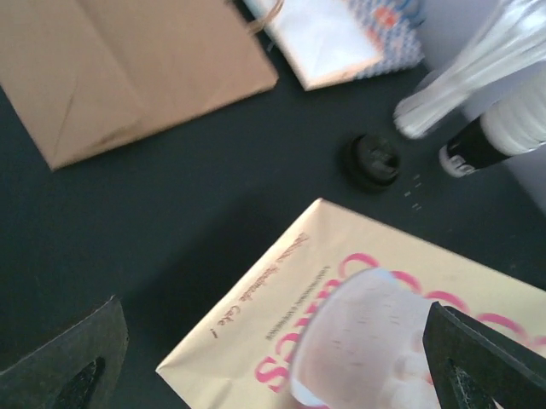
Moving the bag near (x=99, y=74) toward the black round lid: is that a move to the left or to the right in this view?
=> Right.
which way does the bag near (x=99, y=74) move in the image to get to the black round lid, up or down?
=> Down.
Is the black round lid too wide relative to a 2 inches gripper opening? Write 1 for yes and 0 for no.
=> 1
